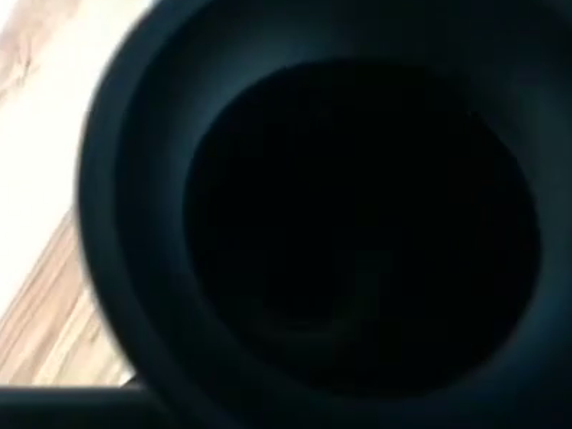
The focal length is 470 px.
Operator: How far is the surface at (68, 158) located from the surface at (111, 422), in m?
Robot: Around 0.287 metres.
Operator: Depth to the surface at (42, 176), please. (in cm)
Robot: Around 28.1 centimetres.
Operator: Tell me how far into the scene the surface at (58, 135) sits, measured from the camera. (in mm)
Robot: Around 287 millimetres.
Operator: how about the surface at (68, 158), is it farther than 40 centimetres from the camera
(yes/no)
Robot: No.
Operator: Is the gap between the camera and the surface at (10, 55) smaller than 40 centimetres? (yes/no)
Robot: Yes.
